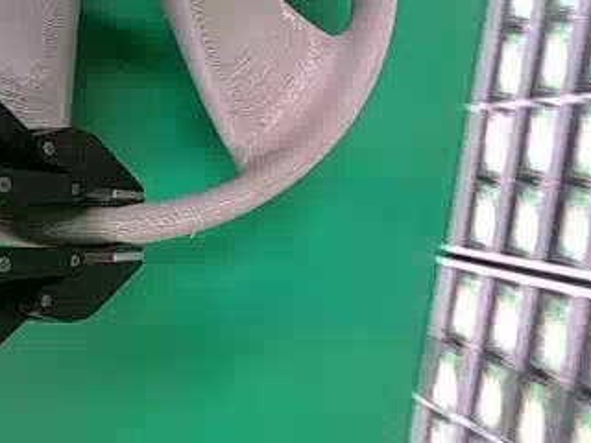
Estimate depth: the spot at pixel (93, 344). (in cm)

About 25.6 cm.

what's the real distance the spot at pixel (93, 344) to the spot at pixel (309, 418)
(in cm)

About 20.6 cm.

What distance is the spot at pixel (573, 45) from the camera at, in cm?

About 36.8 cm.

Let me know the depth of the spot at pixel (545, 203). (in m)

About 0.373 m.

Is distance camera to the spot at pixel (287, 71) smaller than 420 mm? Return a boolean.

True

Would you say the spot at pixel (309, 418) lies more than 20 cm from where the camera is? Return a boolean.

True

